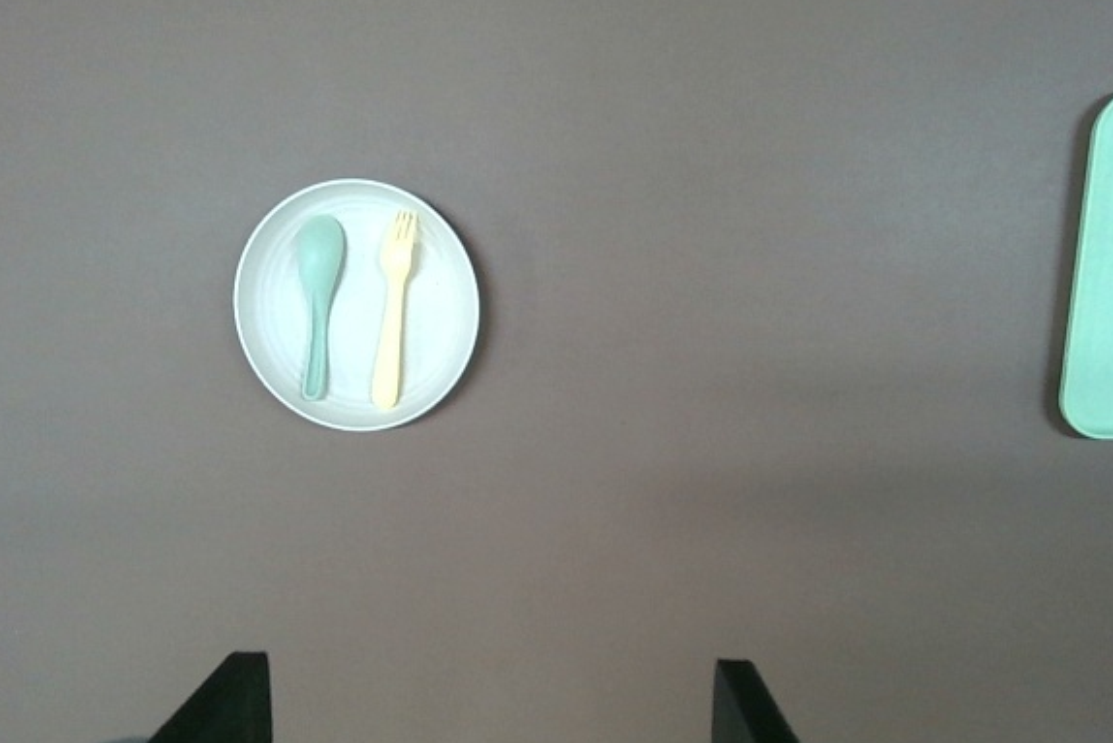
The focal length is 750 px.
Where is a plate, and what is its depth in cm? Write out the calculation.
Position in the image: (443, 293)
Opposite edges: (355, 179), (355, 429)
Size in pixels = 429 − 179 = 250 px
True size ≈ 20.3 cm
Depth = focal length × true size / size in pixels = 750 × 20.3 / 250 = 60.9 cm
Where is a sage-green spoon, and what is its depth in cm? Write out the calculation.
Position in the image: (322, 239)
Opposite edges: (319, 216), (319, 398)
Size in pixels = 398 − 216 = 182 px
True size ≈ 14.9 cm
Depth = focal length × true size / size in pixels = 750 × 14.9 / 182 = 61.4 cm
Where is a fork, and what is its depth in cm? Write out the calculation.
Position in the image: (400, 243)
Opposite edges: (381, 406), (401, 211)
Size in pixels = √((401 − 381)² + (406 − 211)²) = 196 px
True size ≈ 15.9 cm
Depth = focal length × true size / size in pixels = 750 × 15.9 / 196 = 60.8 cm
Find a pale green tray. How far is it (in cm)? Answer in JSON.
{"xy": [1110, 340], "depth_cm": 58.2}
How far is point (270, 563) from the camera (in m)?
0.663
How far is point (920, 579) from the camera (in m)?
0.628
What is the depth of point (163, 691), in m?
0.690
